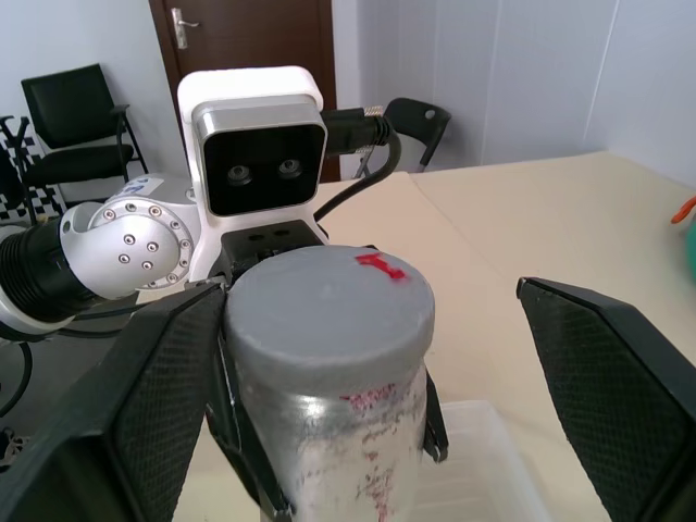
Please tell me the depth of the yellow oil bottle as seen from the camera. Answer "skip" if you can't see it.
skip
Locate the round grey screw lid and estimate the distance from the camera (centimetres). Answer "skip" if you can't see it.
327,299, 9.9 centimeters
